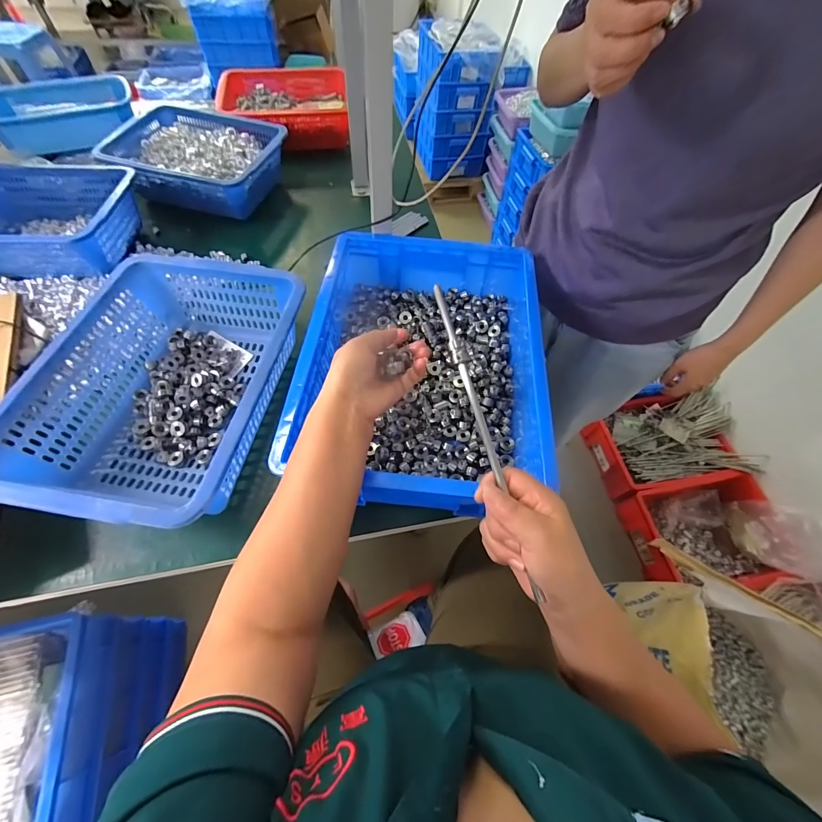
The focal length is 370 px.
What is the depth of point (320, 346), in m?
0.473
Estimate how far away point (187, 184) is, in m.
0.721
